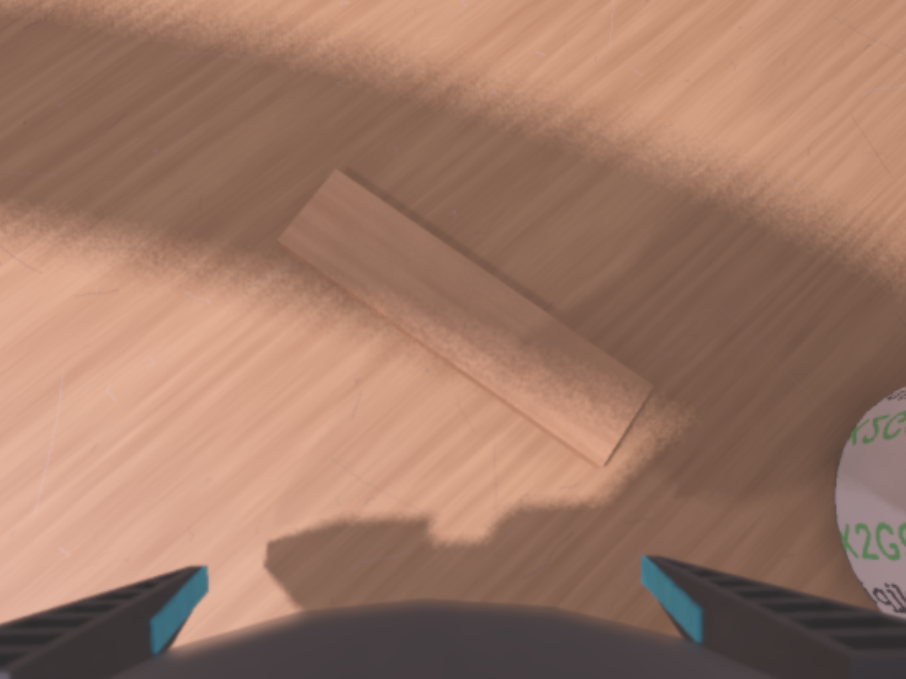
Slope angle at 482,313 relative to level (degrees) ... 0°
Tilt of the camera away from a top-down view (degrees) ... 18°
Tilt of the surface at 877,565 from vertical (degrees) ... 0°
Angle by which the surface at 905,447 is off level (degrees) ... 90°
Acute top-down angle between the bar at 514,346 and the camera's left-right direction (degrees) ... 34°
